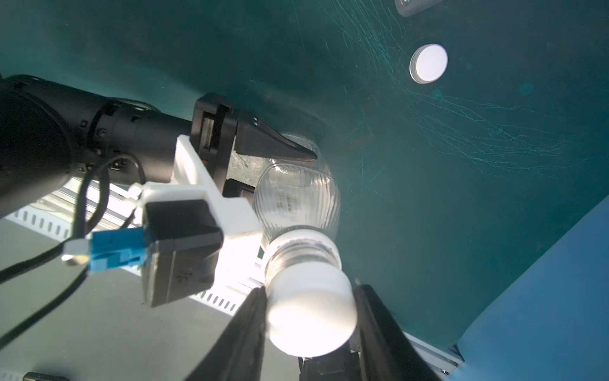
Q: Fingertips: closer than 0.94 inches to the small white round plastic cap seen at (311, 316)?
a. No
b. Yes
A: b.
